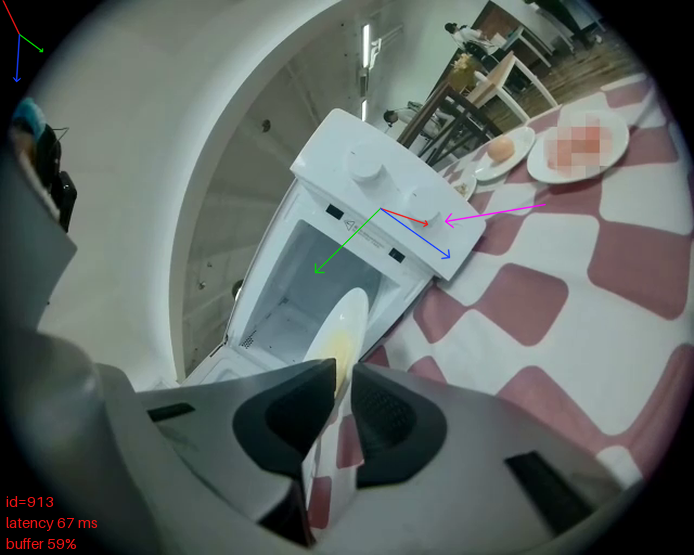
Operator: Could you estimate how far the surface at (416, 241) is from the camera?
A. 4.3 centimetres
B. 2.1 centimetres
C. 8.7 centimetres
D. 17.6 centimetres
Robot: D
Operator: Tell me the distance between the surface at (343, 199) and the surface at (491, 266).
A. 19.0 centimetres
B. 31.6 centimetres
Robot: A
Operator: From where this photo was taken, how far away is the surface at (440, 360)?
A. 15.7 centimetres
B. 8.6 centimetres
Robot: A
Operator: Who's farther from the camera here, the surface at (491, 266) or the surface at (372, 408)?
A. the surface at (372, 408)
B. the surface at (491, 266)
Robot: B
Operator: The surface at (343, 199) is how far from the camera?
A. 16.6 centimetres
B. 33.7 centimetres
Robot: A
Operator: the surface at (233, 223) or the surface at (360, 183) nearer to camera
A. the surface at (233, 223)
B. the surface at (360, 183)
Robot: B
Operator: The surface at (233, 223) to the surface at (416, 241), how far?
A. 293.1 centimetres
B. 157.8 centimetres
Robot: A
